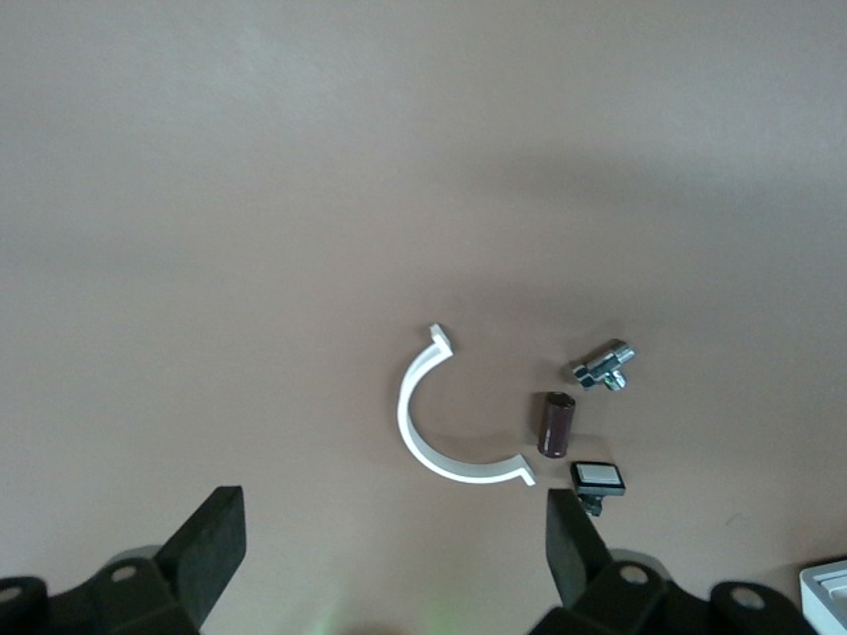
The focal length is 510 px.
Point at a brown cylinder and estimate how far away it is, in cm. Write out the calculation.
Position in the image: (560, 406)
Edge pixels: (551, 457), (562, 392)
Size in pixels = √((562 − 551)² + (457 − 392)²) = 66 px
Real size ≈ 6.8 cm
Distance from the camera = focal length × real size / size in pixels = 510 × 6.8 / 66 = 52.5 cm
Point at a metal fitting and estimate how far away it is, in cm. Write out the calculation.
Position in the image: (604, 367)
Edge pixels: (584, 387), (633, 353)
Size in pixels = √((633 − 584)² + (387 − 353)²) = 60 px
Real size ≈ 5.6 cm
Distance from the camera = focal length × real size / size in pixels = 510 × 5.6 / 60 = 47.6 cm
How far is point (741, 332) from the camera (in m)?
0.49
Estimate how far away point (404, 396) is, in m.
0.50
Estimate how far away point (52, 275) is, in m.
0.48
